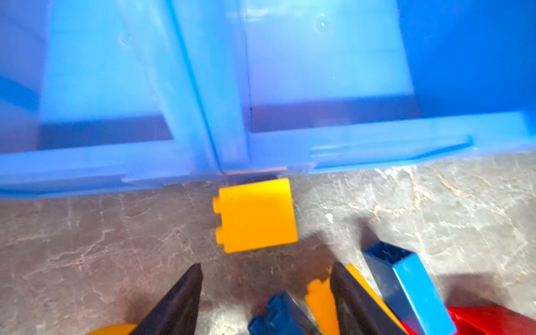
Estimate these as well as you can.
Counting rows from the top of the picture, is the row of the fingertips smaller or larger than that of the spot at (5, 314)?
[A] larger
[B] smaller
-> B
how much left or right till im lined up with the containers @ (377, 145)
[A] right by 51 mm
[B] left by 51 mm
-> A
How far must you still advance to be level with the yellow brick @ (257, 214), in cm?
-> 1.8 cm.
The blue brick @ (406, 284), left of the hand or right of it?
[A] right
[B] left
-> A
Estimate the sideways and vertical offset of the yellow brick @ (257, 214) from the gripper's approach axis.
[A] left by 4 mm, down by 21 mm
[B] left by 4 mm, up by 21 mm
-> B
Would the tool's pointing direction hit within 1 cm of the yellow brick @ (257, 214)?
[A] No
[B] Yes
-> A
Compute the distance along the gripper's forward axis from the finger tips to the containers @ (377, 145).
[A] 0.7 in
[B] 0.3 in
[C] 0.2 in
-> A
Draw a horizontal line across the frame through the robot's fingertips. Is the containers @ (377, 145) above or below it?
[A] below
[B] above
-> B
